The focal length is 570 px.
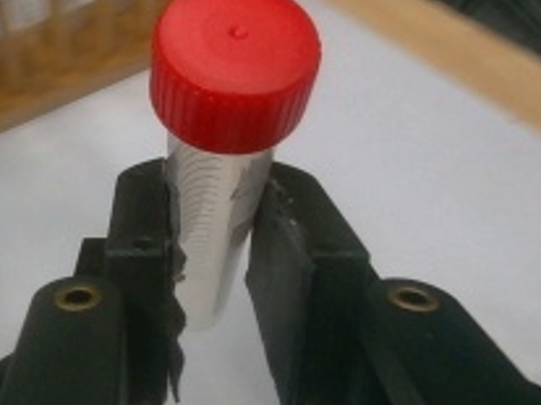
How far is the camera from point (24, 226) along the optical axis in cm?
27.1

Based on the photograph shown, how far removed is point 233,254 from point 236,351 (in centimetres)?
16.3

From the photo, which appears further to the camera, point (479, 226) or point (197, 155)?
point (479, 226)

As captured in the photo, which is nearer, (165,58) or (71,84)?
(165,58)

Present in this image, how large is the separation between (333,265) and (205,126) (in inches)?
0.98

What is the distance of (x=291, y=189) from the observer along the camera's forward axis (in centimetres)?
9.4

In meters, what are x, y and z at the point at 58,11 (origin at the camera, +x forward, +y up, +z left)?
(0.288, 0.104, 0.114)

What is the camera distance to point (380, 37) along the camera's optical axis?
410mm

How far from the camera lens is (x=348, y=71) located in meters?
0.382

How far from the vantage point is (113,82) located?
0.342 metres

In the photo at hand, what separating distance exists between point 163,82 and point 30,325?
3.3 cm

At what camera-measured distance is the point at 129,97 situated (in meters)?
0.338

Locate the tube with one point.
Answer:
(226, 181)

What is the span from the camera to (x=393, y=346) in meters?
0.067

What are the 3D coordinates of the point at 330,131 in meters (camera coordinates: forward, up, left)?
(0.345, 0.042, -0.033)

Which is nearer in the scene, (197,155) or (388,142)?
(197,155)

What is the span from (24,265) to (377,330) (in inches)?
8.97

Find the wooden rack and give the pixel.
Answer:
[74,11]

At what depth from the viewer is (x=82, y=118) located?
12.67 inches
